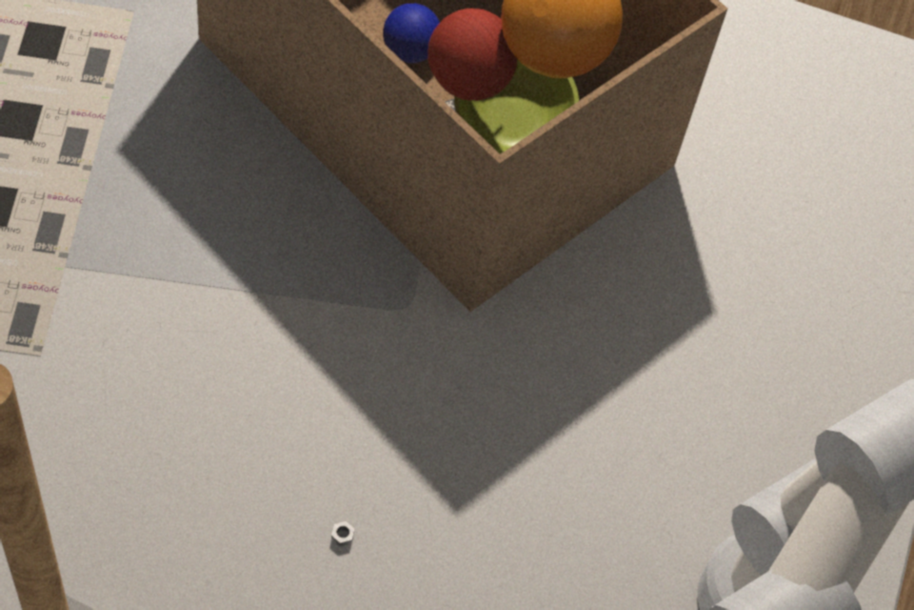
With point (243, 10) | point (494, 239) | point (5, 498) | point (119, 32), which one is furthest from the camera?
point (119, 32)

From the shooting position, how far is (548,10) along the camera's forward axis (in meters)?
1.100

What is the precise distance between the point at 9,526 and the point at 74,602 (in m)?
0.267

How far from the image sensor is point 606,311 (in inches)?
46.97

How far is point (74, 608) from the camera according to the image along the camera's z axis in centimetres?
103.0

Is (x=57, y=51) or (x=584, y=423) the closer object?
(x=584, y=423)

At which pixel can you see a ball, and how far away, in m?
(409, 31), 1.252 m

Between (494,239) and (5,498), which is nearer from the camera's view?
(5,498)

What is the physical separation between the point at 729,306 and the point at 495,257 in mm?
177

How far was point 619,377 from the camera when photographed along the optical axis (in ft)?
3.826

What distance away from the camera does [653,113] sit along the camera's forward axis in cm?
116.0

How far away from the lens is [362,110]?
3.739ft

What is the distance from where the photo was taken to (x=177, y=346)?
114.7 centimetres

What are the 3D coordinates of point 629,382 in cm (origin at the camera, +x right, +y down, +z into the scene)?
(11.5, 5.2, 116.5)

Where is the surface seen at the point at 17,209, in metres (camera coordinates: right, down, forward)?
(-0.299, -0.065, 1.190)

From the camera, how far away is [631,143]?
1.170 metres

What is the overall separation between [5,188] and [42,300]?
3.76 inches

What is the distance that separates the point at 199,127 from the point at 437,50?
0.643 ft
